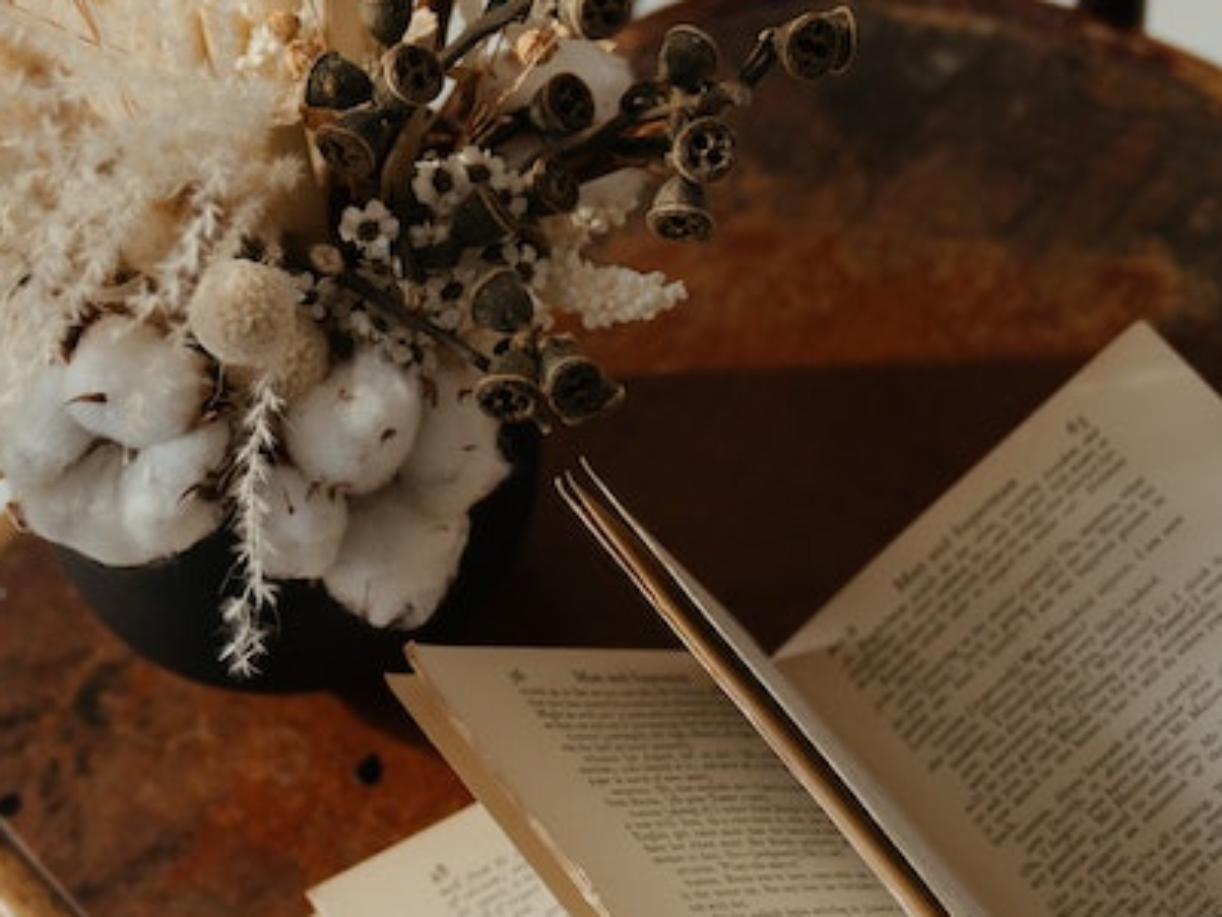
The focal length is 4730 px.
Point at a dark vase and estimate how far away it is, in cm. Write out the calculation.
Position in the image: (303, 604)
Endpoints: (117, 638), (519, 555)
Apparent span = √((519 − 117)² + (638 − 555)²) = 410 px
Actual span ≈ 9.7 cm
Distance from the camera = focal length × actual span / apparent span = 4730 × 9.7 / 410 = 111.9 cm
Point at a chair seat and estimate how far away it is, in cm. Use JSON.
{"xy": [769, 501], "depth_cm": 119.7}
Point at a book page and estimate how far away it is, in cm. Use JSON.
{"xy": [1214, 760], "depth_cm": 108.1}
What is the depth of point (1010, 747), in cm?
109.5
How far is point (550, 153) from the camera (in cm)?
101.2
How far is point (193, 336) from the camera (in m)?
0.99
